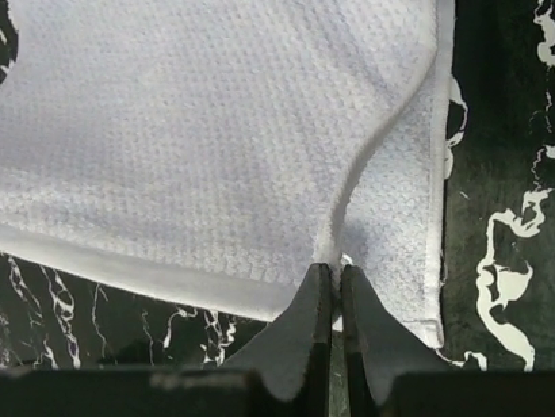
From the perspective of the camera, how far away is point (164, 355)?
37.3 cm

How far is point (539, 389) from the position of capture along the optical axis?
0.032 meters

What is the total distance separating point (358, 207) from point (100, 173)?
13.4cm

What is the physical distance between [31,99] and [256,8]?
0.472ft

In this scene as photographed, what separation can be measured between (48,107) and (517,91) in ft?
0.772

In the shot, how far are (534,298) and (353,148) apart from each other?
3.92 inches

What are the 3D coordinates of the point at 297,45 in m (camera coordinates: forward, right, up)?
(0.220, 0.008, 0.068)

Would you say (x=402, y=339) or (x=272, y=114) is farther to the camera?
(x=272, y=114)

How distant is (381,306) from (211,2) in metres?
0.177

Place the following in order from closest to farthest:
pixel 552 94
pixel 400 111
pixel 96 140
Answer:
pixel 552 94, pixel 400 111, pixel 96 140

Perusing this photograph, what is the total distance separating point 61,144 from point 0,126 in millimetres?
33

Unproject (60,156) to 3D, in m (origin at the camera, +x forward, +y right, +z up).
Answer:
(0.287, -0.110, 0.027)

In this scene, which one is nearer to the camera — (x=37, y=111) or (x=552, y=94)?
(x=552, y=94)

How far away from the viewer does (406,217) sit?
0.229 metres

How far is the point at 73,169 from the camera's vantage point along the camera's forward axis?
0.935ft

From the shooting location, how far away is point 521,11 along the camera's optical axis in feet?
0.594

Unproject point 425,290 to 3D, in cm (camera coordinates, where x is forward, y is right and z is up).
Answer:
(23.9, 6.9, -3.8)

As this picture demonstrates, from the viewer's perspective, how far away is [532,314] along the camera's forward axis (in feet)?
0.708

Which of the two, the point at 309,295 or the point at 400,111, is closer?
the point at 309,295

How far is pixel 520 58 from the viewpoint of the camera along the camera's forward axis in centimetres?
18.6

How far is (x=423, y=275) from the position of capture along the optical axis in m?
0.236

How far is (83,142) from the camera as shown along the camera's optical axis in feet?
0.934

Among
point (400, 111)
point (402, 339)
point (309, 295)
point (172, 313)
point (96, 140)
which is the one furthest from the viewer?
point (172, 313)
